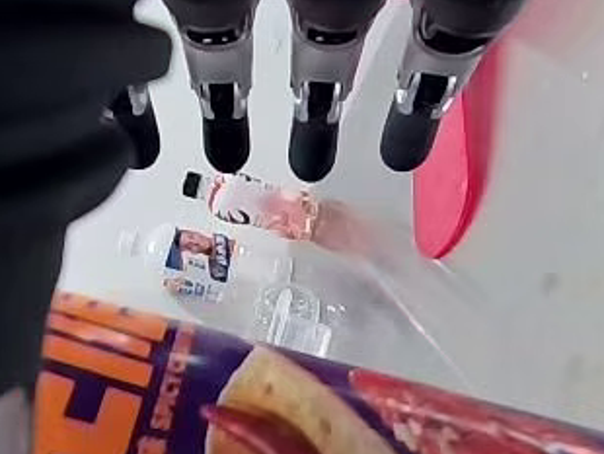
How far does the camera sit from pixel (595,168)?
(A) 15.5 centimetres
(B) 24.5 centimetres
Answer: B
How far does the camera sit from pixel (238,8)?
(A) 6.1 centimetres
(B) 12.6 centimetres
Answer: B
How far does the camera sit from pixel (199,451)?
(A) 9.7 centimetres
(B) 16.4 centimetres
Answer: A
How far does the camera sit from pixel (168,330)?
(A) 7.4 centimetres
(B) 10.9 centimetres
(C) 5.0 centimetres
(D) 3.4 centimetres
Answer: B
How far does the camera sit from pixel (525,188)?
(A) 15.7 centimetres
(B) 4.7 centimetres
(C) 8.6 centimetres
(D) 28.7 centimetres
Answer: D
